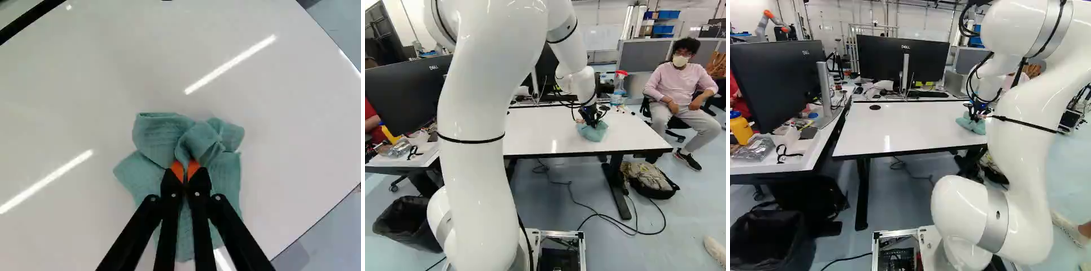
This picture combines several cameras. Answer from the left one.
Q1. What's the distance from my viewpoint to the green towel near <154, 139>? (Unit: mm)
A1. I'd say 165 millimeters.

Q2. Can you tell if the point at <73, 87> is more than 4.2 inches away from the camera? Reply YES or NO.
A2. YES

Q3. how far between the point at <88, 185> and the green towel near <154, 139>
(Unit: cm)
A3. I get 14.6 centimeters.

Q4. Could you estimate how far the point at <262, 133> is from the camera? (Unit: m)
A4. I'd estimate 0.221 meters.

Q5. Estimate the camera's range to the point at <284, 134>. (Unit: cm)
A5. 22.1 centimeters or so.

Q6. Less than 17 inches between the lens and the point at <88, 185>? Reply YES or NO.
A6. YES

